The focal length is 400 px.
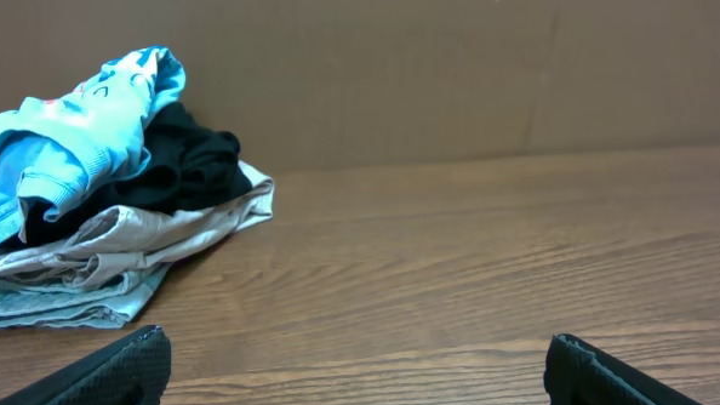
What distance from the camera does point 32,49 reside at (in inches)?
18.90

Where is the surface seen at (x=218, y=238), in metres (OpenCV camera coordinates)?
(-0.153, 0.039, 0.427)

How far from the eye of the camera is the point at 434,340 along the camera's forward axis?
1.040 feet

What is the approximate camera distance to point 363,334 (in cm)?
32.4

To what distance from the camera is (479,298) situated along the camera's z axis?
0.360 metres

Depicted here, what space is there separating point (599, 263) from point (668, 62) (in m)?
0.435

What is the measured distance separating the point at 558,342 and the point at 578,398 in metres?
0.013

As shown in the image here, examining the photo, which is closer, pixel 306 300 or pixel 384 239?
pixel 306 300

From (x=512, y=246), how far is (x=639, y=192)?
0.841 feet

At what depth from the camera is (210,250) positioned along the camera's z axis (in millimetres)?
431

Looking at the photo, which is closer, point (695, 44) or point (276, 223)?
point (276, 223)

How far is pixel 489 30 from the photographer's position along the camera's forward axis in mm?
552

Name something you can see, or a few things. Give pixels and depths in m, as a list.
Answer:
- beige cloth [180, 226]: 0.353 m

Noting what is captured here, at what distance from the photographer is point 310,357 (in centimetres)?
30.4

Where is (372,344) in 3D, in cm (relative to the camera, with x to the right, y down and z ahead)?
(1.0, 11.4, 31.4)

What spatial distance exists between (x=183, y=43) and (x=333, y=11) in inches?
7.68

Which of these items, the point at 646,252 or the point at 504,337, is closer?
the point at 504,337

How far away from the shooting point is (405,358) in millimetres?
301
